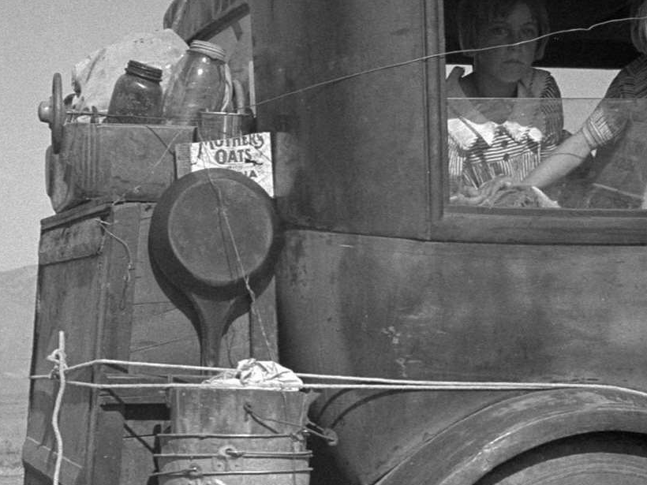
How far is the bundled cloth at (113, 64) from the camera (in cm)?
431.6
